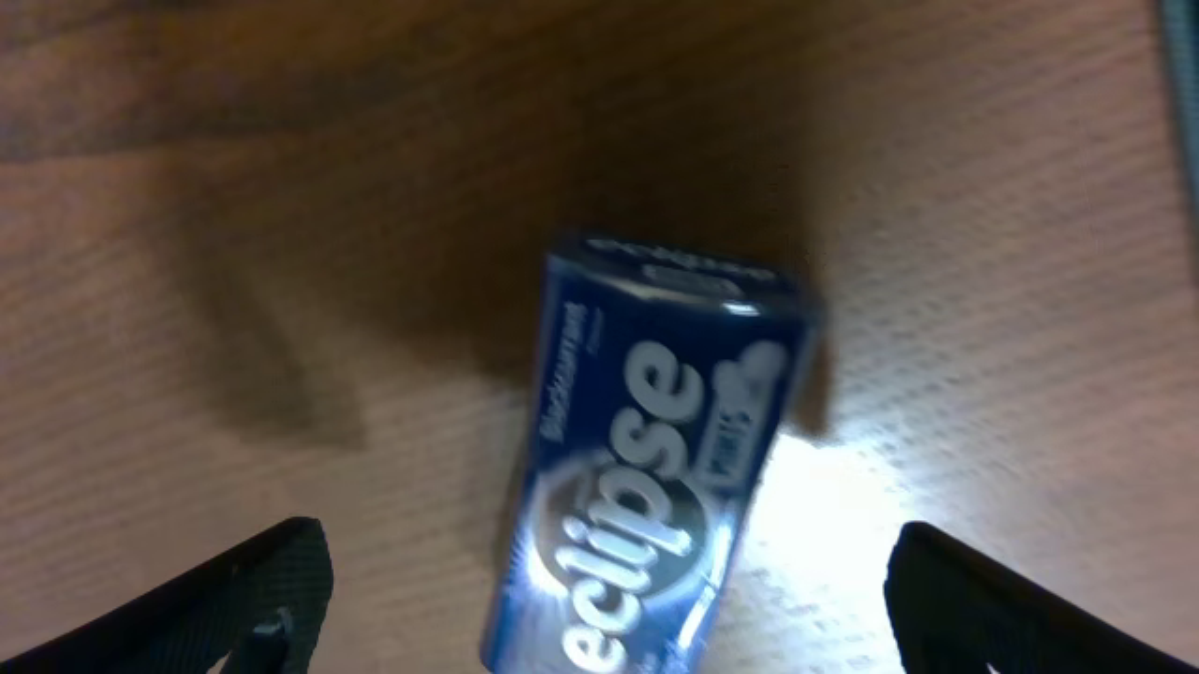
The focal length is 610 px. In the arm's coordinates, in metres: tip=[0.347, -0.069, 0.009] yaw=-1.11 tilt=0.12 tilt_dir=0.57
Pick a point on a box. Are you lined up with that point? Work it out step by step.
Box: at (677, 326)
Spot straight below the gripper: (598, 553)
Gap right in the image ~ 0.009 m
Gap up in the image ~ 0.039 m
Image right, in the arm's axes = (cos(yaw), sin(yaw)) = (cos(-1.11), sin(-1.11)) = (0.445, -0.896)
Image up, in the arm's axes = (-sin(yaw), cos(yaw)) = (0.896, 0.445)
Move = gap right * image right + gap up * image up = 0.009 * (0.445, -0.896) + 0.039 * (0.896, 0.445) = (0.039, 0.009) m
New position = tip + move = (0.347, -0.069) + (0.039, 0.009) = (0.386, -0.060) m
Length of the move = sqrt(0.039**2 + 0.009**2) = 0.040 m
Lined up (within 0.02 m)? 0.040 >= 0.02, so no
